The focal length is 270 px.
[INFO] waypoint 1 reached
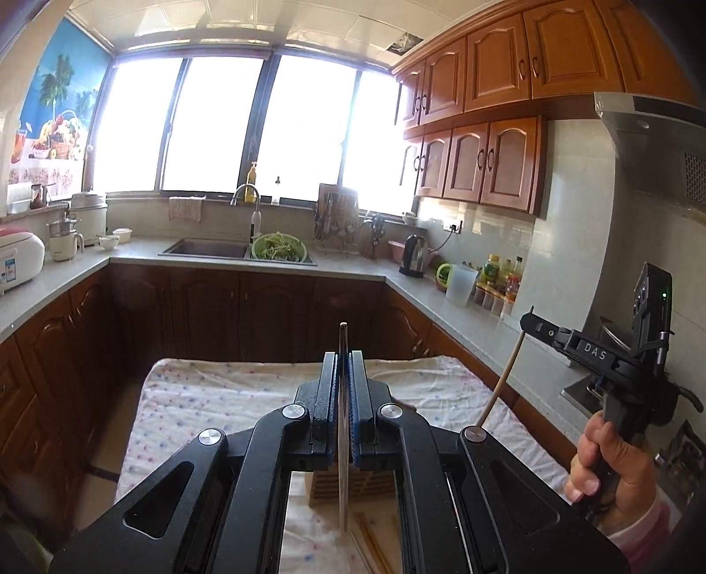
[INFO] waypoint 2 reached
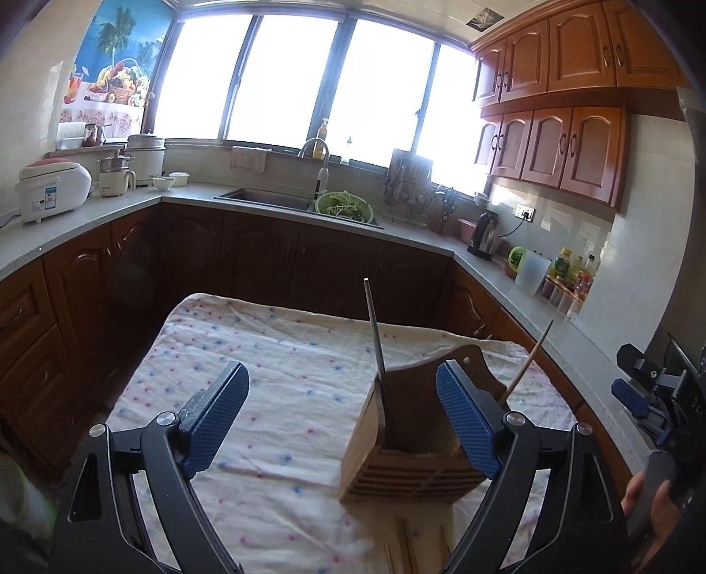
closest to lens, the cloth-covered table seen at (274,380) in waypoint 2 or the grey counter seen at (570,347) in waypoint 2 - The cloth-covered table.
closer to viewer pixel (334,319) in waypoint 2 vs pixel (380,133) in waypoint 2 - Pixel (334,319) in waypoint 2.
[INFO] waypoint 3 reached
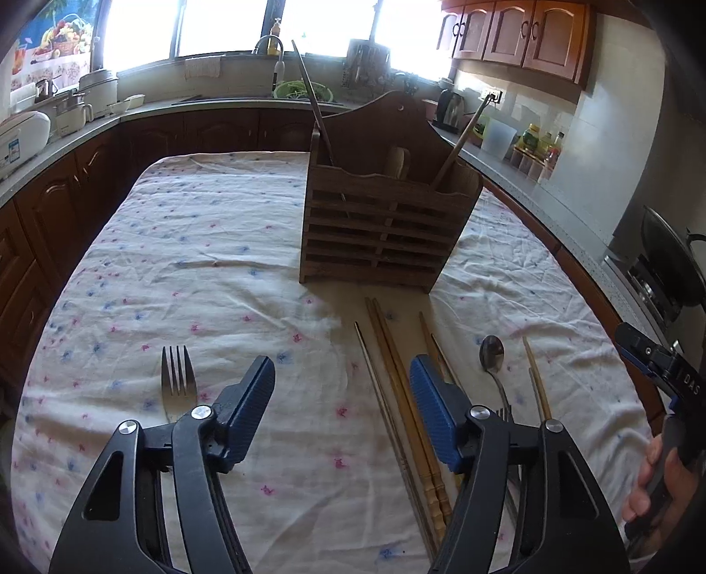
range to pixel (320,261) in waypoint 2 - 1.21 meters.
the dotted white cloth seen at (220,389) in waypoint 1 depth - 0.49 meters.
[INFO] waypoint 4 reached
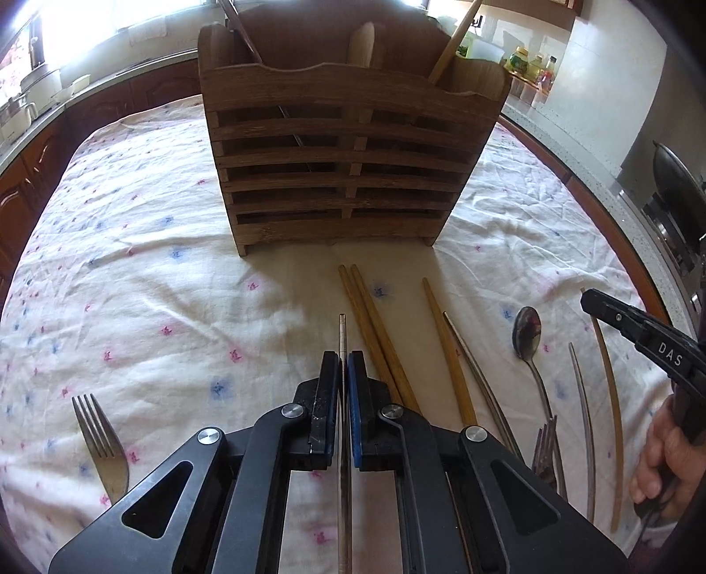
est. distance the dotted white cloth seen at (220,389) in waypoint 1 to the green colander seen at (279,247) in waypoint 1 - 1.06 meters.
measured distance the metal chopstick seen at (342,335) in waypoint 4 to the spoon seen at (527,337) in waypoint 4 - 0.12 meters.
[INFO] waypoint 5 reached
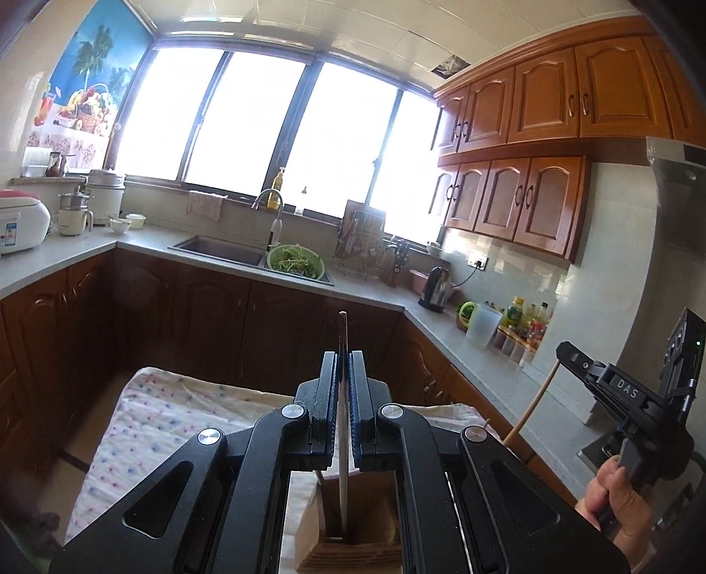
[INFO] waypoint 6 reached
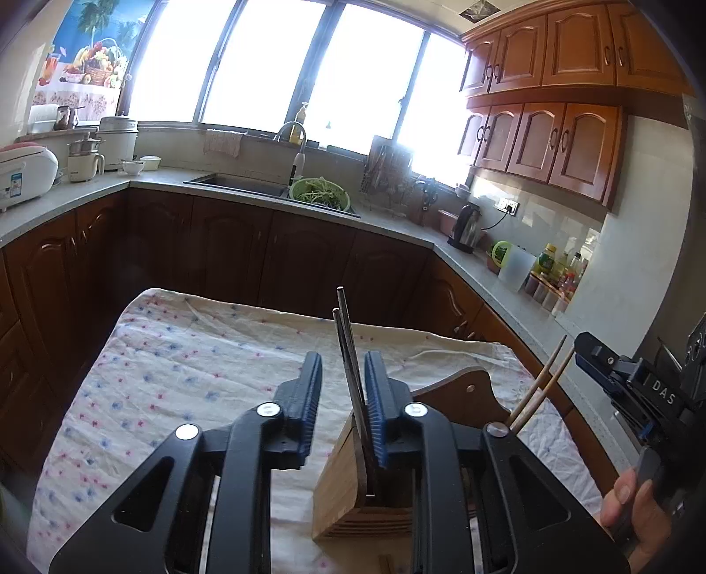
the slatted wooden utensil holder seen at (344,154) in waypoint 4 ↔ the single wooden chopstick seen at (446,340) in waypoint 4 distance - 0.12 meters.
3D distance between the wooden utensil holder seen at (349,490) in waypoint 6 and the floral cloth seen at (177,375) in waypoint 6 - 0.26 meters.
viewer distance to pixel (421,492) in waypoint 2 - 0.21 meters.
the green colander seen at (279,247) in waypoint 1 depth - 1.45 meters.
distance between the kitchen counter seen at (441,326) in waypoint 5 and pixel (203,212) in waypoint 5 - 1.45 meters.
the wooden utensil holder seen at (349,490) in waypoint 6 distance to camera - 0.13 meters.
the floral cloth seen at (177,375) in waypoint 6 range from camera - 0.28 meters.
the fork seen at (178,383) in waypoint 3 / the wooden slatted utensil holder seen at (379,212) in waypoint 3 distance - 0.20 meters.
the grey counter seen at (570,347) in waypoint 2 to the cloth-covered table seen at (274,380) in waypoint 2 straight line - 0.76 meters.
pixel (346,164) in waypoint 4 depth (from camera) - 0.13 meters.
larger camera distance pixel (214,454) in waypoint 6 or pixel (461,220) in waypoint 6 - Pixel (461,220) in waypoint 6.
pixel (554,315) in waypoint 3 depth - 0.30 meters.
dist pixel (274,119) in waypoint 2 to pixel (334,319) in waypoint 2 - 1.66 meters.
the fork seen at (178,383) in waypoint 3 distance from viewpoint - 0.16 meters.
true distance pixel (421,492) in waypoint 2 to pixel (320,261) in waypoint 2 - 1.07 meters.
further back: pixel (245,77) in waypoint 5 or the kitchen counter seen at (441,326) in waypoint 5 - Pixel (245,77) in waypoint 5.
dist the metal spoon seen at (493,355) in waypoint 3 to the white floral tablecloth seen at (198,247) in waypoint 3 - 0.32 meters.
